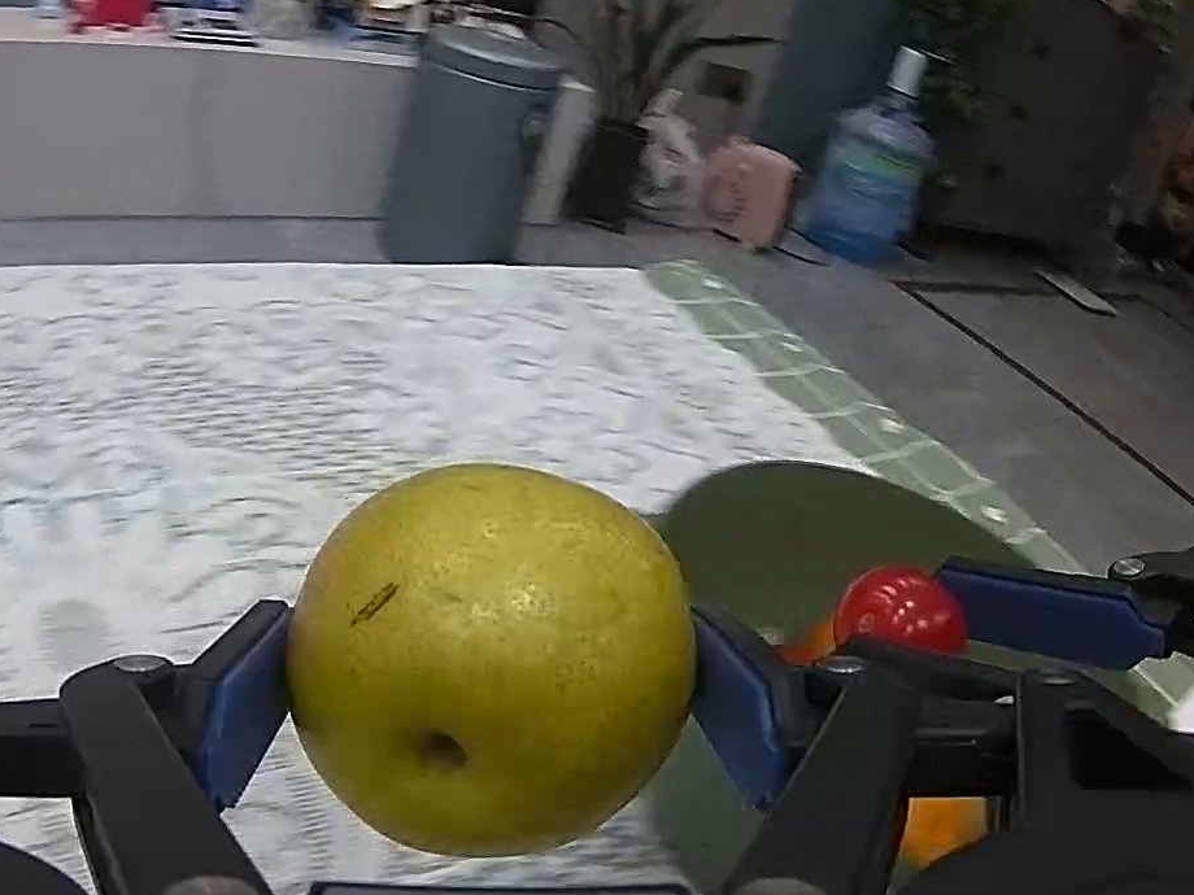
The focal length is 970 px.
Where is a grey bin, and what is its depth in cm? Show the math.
Pixel: (475, 147)
Opposite edges: (397, 130), (535, 168)
Size in pixels = √((535 − 397)² + (168 − 130)²) = 143 px
Physical size ≈ 24.1 cm
Depth = focal length × physical size / size in pixels = 970 × 24.1 / 143 = 163.5 cm
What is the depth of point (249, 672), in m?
0.118
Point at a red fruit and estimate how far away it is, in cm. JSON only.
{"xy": [903, 611], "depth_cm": 18.3}
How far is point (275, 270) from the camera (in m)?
0.573
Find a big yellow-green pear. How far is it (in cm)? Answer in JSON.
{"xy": [489, 660], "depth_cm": 11.4}
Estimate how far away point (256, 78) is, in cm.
149.9
